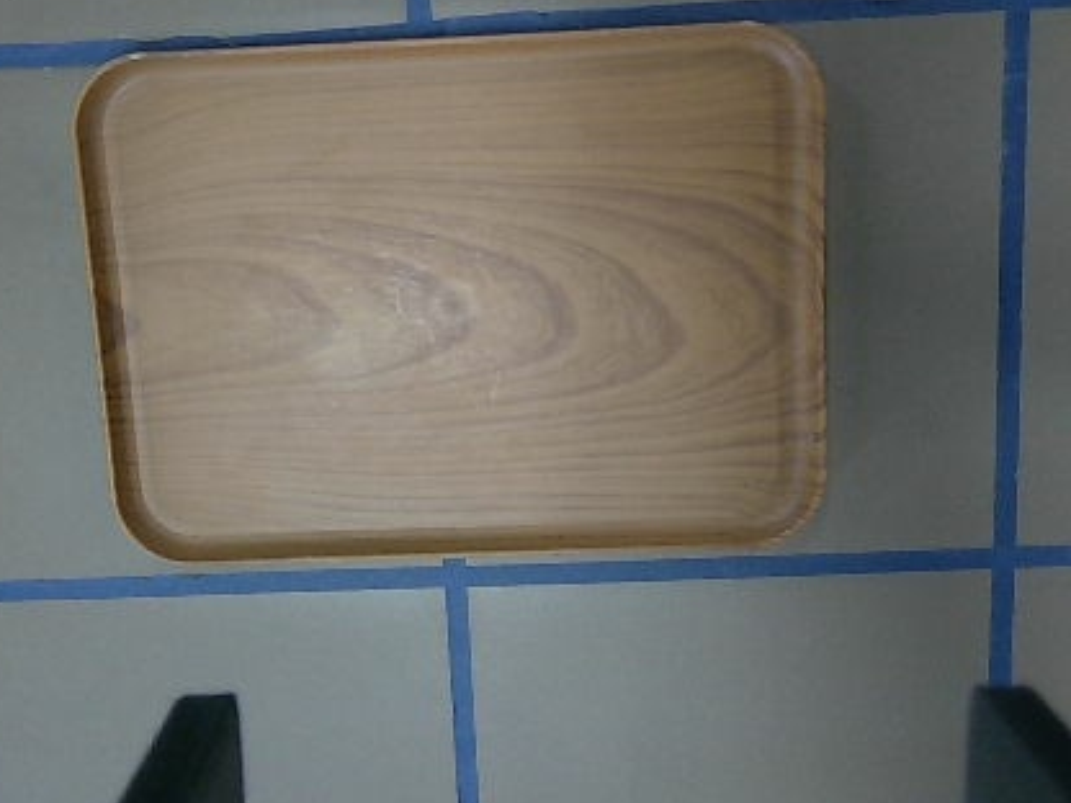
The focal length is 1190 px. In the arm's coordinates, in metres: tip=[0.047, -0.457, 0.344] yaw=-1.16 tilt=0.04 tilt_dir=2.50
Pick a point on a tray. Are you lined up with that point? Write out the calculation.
Tray: at (444, 289)
Where the gripper would land: (568, 315)
Error right in the image ≈ -0.053 m
Error up in the image ≈ 0.012 m
Image right, in the arm's axes = (cos(yaw), sin(yaw)) = (cos(-1.16), sin(-1.16)) = (0.399, -0.917)
Image up, in the arm's axes = (-sin(yaw), cos(yaw)) = (0.917, 0.399)
Move = error right × image right + error up × image up = -0.053 × (0.399, -0.917) + 0.012 × (0.917, 0.399) = (-0.010, 0.053) m
New position = tip + move = (0.047, -0.457) + (-0.010, 0.053) = (0.037, -0.404) m
Distance to move = √((-0.010)² + 0.053²) = 0.054 m
Lined up (within 0.02 m)? 0.054 ≥ 0.02, so no
